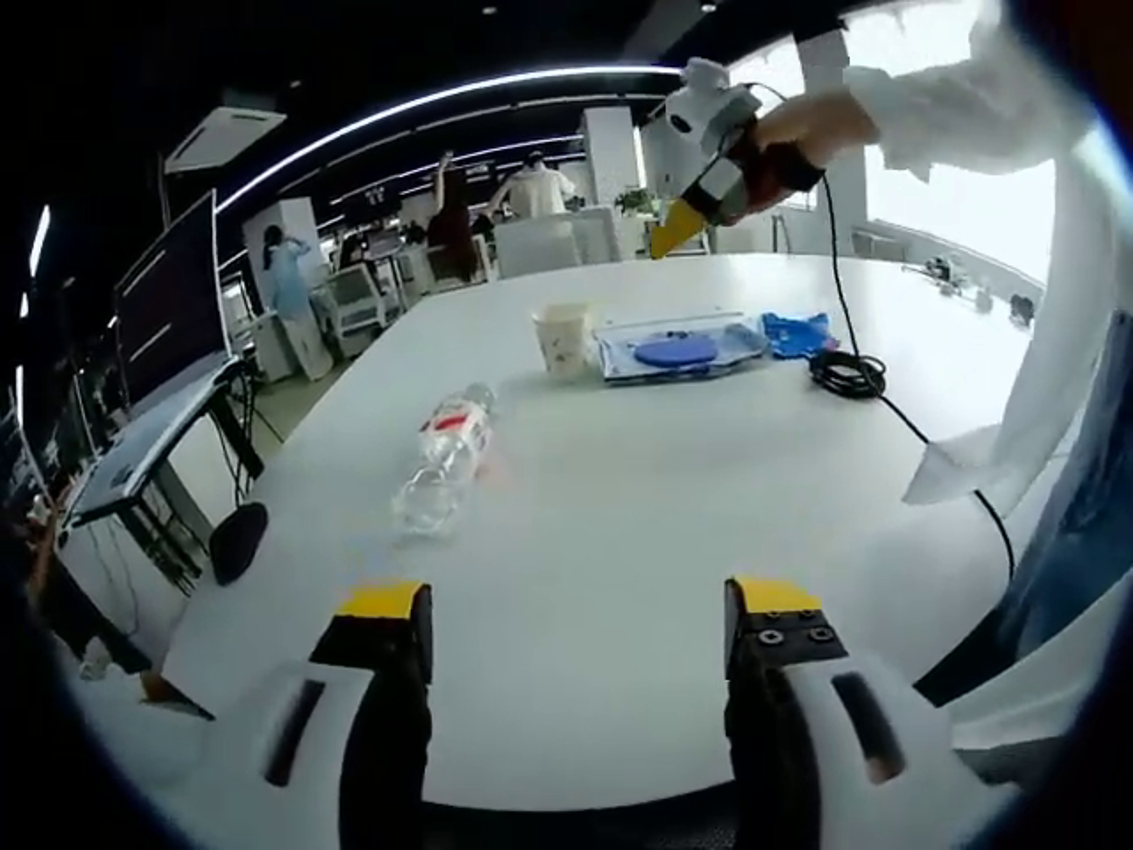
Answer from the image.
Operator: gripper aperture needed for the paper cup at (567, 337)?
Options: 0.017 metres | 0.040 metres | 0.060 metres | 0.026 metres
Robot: 0.060 metres
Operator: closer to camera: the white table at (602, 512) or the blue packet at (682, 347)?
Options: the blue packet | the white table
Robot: the white table
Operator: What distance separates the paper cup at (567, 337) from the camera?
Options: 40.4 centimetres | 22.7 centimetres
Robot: 40.4 centimetres
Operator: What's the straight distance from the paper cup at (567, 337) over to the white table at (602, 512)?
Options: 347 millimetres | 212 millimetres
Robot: 212 millimetres
